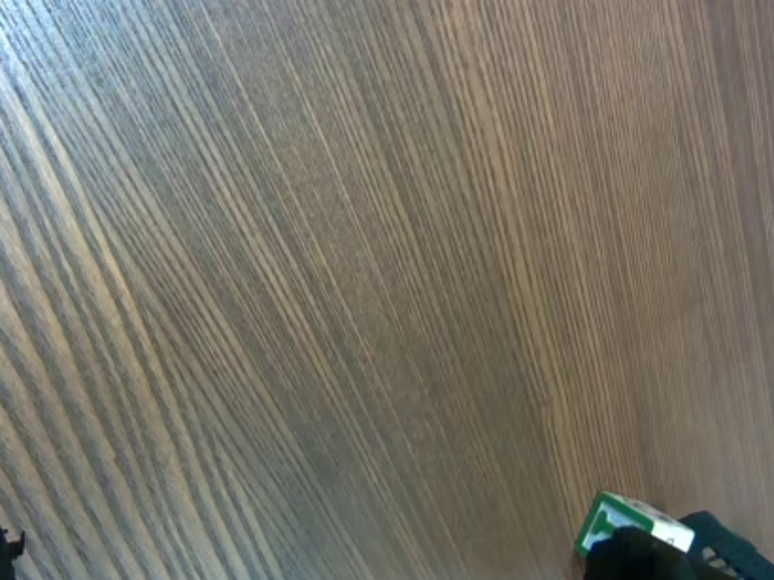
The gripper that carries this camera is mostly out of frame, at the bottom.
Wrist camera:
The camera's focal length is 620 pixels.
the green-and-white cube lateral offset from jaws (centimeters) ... 13.3 to the right
